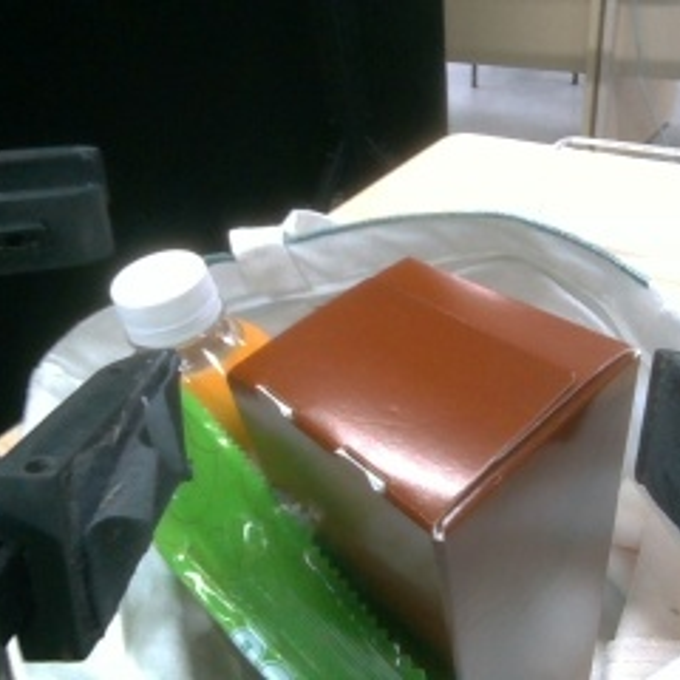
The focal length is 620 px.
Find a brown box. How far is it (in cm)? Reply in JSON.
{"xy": [434, 403], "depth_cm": 10.2}
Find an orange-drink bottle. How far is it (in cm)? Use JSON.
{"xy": [168, 304], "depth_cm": 18.1}
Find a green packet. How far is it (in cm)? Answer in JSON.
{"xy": [239, 548], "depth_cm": 14.3}
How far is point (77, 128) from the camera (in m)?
1.131
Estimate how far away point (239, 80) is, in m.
1.342
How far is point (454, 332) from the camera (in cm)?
11.3
